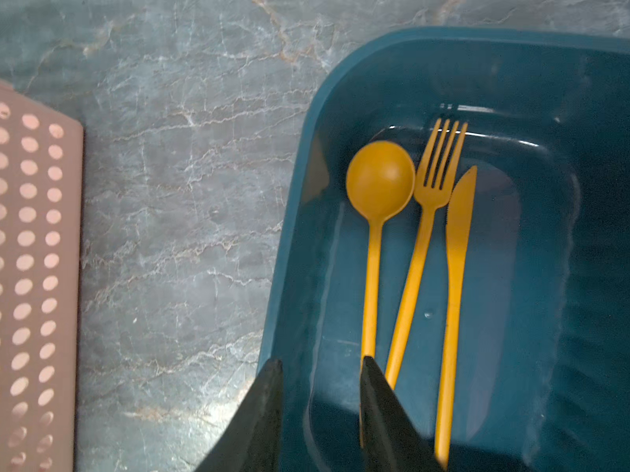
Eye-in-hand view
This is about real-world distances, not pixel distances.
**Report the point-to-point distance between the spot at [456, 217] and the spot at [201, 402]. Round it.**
Roughly 21 cm

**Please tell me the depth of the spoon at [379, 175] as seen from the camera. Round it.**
Roughly 15 cm

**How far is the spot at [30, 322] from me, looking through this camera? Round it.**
Roughly 18 cm

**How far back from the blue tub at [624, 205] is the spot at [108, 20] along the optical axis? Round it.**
Roughly 9 cm

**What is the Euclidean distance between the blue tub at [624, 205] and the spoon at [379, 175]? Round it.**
Roughly 12 cm

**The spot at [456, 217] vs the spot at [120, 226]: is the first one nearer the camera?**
Yes

